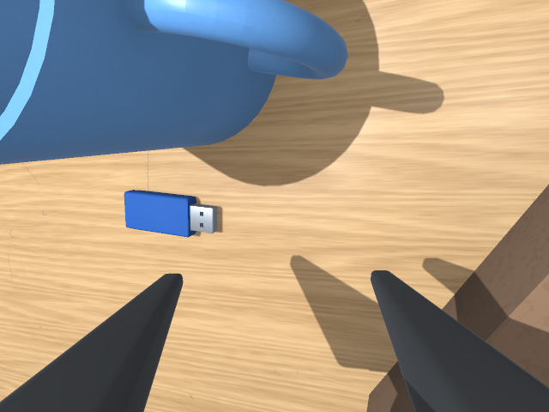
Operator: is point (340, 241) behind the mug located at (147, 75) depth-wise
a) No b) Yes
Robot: b)
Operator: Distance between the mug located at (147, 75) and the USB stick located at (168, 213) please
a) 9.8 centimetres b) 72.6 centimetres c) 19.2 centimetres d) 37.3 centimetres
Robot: a)
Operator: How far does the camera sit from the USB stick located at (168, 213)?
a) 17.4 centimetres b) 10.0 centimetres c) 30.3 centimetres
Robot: a)
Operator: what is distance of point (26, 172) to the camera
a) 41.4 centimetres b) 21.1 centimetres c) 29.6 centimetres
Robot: b)
